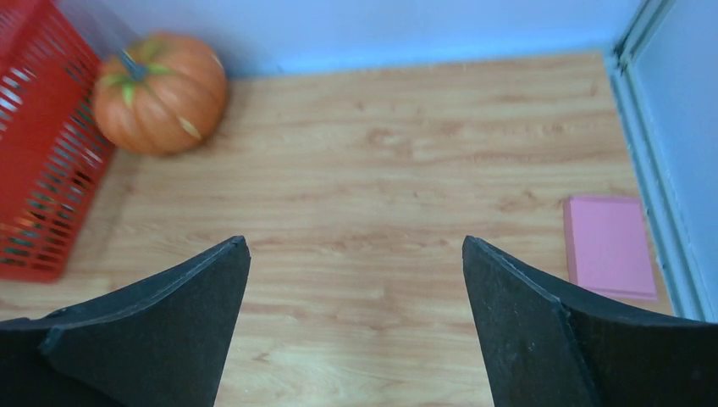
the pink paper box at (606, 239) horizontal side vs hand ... Right.
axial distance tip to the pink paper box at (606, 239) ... 0.171 meters.
